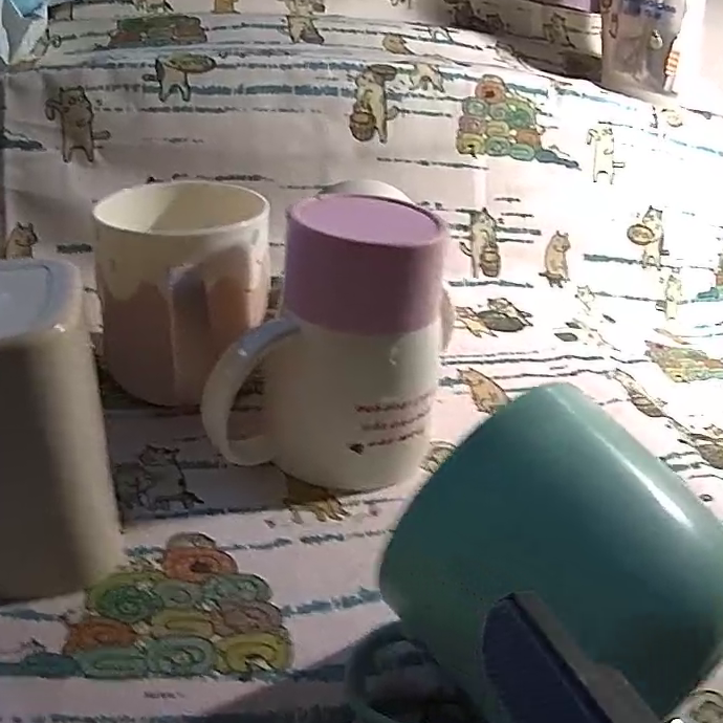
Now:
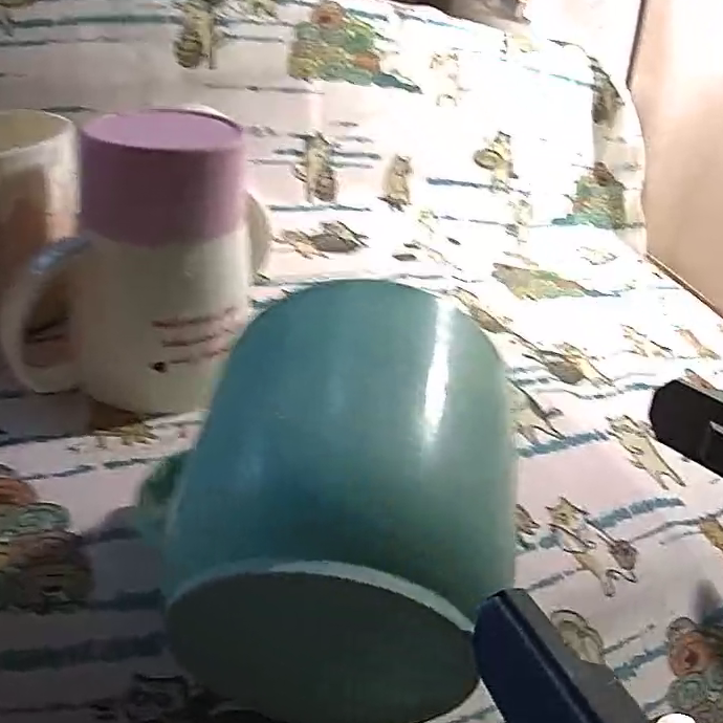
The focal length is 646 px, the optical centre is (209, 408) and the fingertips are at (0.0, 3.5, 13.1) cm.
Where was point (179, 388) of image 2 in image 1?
[373, 468]
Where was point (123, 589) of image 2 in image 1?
[320, 660]
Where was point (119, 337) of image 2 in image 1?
[320, 418]
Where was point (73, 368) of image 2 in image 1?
[270, 442]
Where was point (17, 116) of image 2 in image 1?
[208, 188]
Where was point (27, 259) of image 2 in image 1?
[235, 339]
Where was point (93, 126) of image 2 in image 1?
[299, 210]
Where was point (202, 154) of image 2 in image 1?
[410, 249]
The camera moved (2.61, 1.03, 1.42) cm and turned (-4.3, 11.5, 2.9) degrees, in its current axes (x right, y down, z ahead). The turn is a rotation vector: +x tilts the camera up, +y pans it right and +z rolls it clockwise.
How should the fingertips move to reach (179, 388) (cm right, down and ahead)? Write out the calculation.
In image 1: (373, 468)
Lens distortion: too large to triangulate
Estimated depth ≈ 25.2 cm
Right of the camera = (x - centre x) · depth / focal length = (179 - 209) · 25.2 / 646 = -1.2 cm
Down from the camera = (y - centre y) · depth / focal length = (388 - 408) · 25.2 / 646 = -0.8 cm
From the fingertips = (right, down, depth) - fingertips = (-1.2, -0.8, 25.2) - (0.0, 3.5, 13.1) = (-1.2, -4.3, 12.1) cm
Between the fingers? no
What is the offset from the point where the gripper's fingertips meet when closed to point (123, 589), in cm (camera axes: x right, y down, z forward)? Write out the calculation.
In image 1: (320, 660)
Lens distortion: too large to triangulate
Estimated depth ≈ 19.2 cm
Right of the camera ≈ -2.6 cm
Down from the camera ≈ 5.6 cm
From the fingertips = (right, down, depth) - fingertips = (-2.6, 5.6, 19.2) - (0.0, 3.5, 13.1) = (-2.6, 2.1, 6.1) cm
Between the fingers? no
